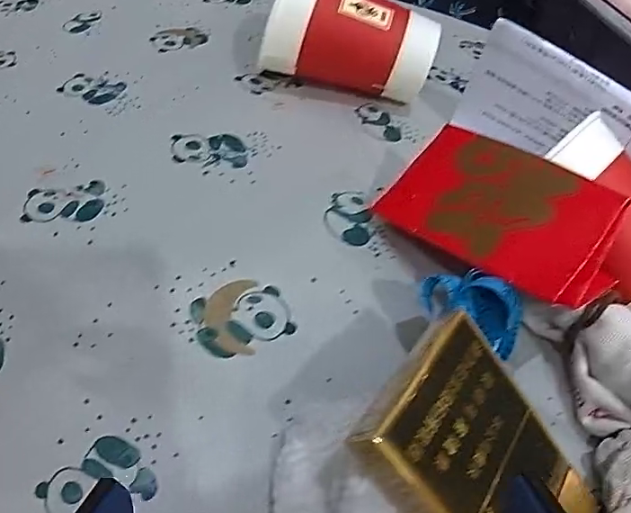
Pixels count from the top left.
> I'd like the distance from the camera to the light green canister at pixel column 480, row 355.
I don't see a light green canister.
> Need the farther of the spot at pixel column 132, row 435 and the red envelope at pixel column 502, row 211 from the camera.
The red envelope at pixel column 502, row 211
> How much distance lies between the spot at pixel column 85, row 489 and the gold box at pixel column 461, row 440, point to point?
10.8 cm
